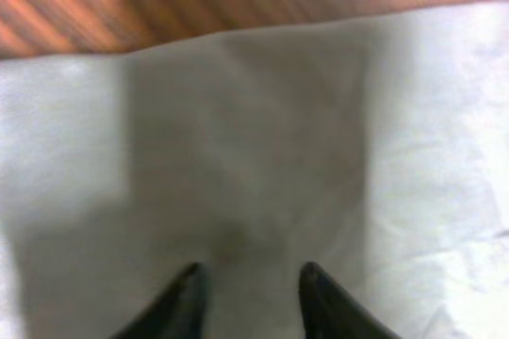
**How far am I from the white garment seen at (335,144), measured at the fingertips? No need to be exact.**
6 cm

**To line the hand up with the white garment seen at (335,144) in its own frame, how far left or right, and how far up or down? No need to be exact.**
right by 3 cm, up by 3 cm

